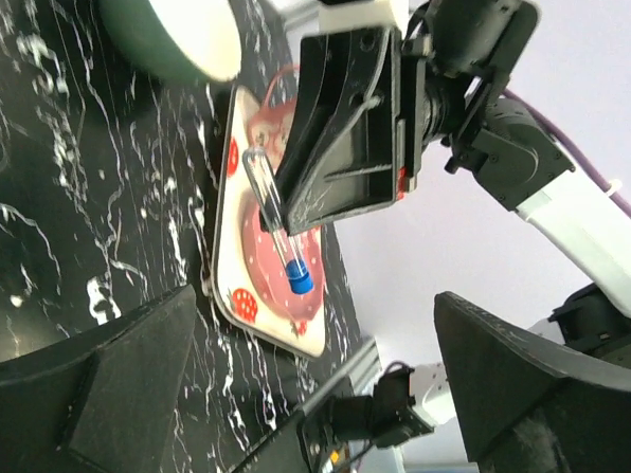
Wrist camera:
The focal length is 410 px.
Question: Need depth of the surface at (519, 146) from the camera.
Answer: 292 mm.

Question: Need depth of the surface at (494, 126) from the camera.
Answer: 297 mm.

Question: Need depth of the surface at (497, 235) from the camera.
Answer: 796 mm.

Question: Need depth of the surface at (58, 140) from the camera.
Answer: 316 mm.

